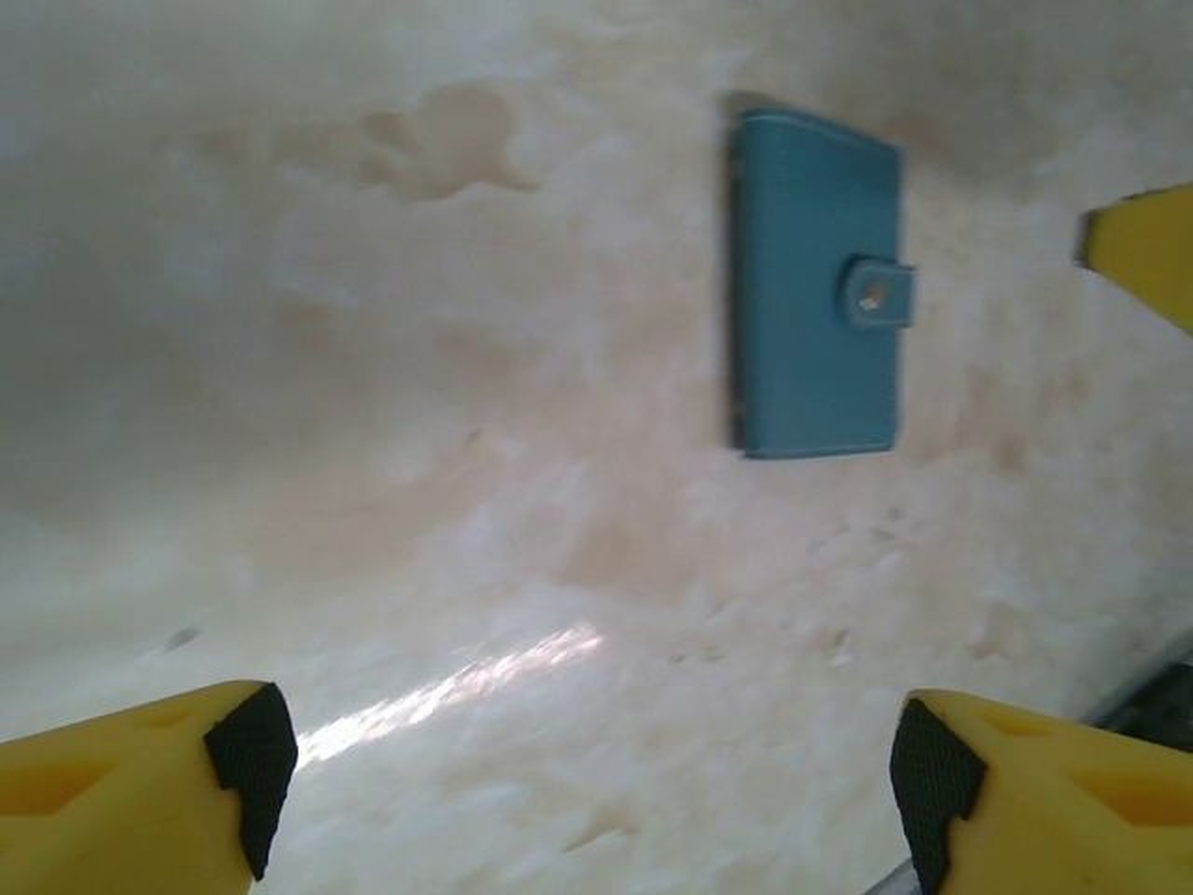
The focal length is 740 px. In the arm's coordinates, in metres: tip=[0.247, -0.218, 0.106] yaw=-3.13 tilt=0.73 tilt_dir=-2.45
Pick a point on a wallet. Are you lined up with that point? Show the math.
Wallet: pixel (819, 308)
Going straight down, the gripper lands at: (360, 590)
Offset right in the picture ≈ 0.138 m
Offset up in the picture ≈ 0.076 m
Picture right, in the arm's axes = (cos(yaw), sin(yaw)) = (cos(-3.13), sin(-3.13)) = (-1.000, -0.012)
Picture up, in the arm's axes = (-sin(yaw), cos(yaw)) = (0.012, -1.000)
Move = offset right × picture right + offset up × picture up = 0.138 × (-1.000, -0.012) + 0.076 × (0.012, -1.000) = (-0.137, -0.078) m
Target = tip + move = (0.247, -0.218) + (-0.137, -0.078) = (0.110, -0.296) m
Distance to move = √((-0.137)² + (-0.078)²) = 0.158 m
Lined up (within 0.02 m)? 0.158 ≥ 0.02, so no
